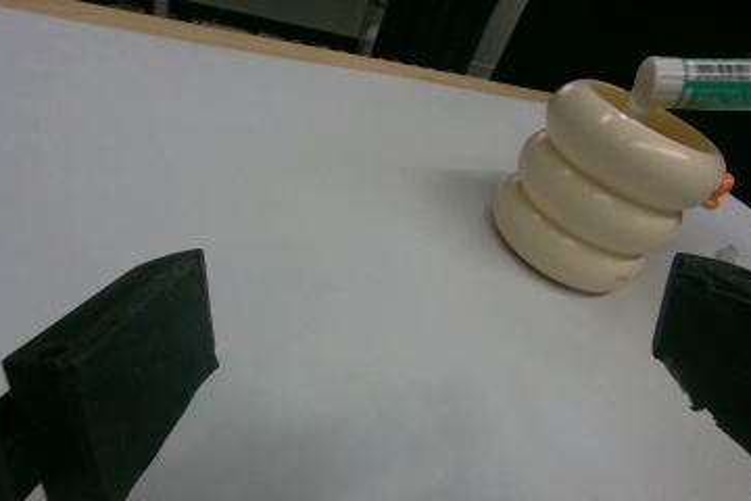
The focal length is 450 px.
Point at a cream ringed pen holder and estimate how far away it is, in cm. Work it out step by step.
Position in the image: (616, 172)
Edges: (523, 145), (675, 233)
Apparent span = √((675 - 523)² + (233 - 145)²) = 176 px
Real span ≈ 9.7 cm
Distance = focal length · real span / apparent span = 450 · 9.7 / 176 = 24.8 cm
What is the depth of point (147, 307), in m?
0.067
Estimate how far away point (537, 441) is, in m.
0.183
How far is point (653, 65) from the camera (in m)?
0.244
